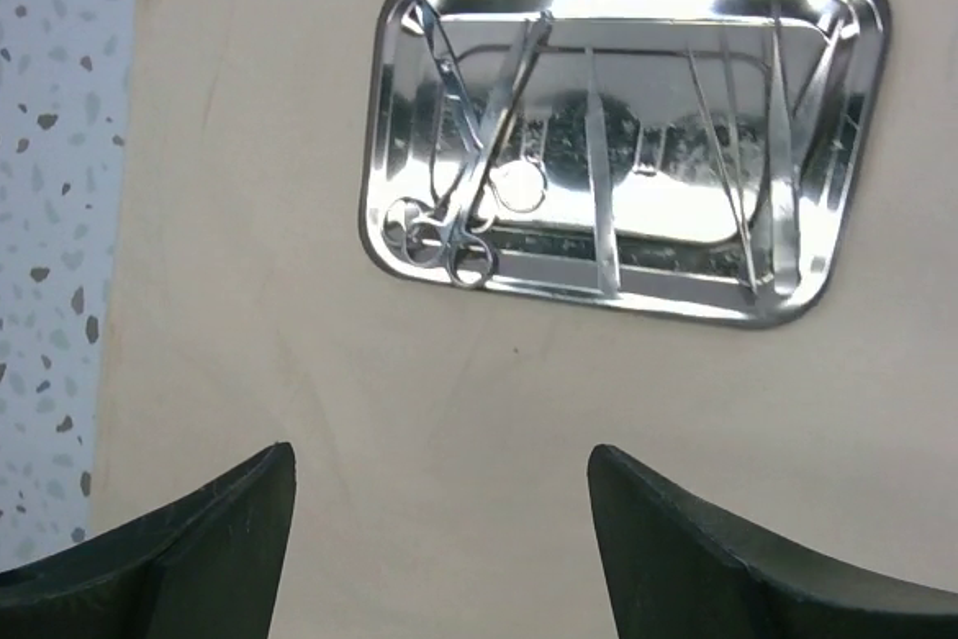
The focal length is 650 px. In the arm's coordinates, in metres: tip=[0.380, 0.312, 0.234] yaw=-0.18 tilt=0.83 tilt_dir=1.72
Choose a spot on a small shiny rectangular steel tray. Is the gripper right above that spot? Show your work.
Small shiny rectangular steel tray: pixel (655, 151)
Going straight down, the gripper lands at: (575, 377)
Gap right in the picture ~ 0.039 m
Gap up in the picture ~ 0.116 m
Picture right, in the arm's axes = (cos(yaw), sin(yaw)) = (cos(-0.18), sin(-0.18)) = (0.984, -0.179)
Picture up, in the arm's axes = (-sin(yaw), cos(yaw)) = (0.179, 0.984)
Move = gap right * picture right + gap up * picture up = 0.039 * (0.984, -0.179) + 0.116 * (0.179, 0.984) = (0.059, 0.107) m
New position = tip + move = (0.380, 0.312) + (0.059, 0.107) = (0.439, 0.419) m
Length of the move = sqrt(0.059**2 + 0.107**2) = 0.122 m
Lined up (within 0.02 m)? 0.122 >= 0.02, so no
